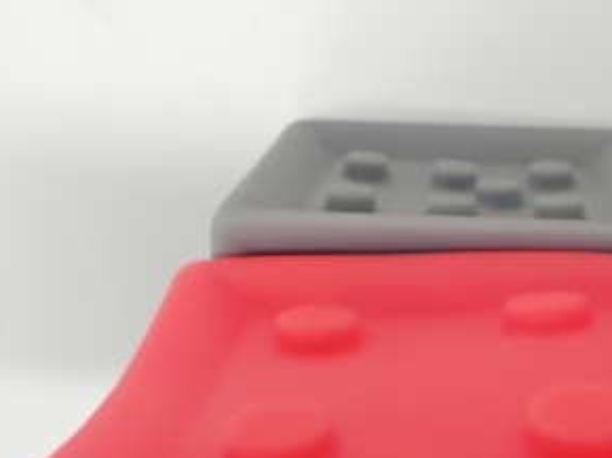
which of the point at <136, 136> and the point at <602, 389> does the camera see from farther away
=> the point at <136, 136>
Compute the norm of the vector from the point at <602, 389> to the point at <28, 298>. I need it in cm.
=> 12.5 cm
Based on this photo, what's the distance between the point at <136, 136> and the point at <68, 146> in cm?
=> 1.1 cm
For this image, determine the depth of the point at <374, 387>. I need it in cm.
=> 8.5 cm
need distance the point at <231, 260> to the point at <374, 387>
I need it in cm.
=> 2.7 cm
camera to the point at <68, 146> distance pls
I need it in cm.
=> 17.5 cm
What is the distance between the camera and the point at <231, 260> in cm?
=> 10.7 cm
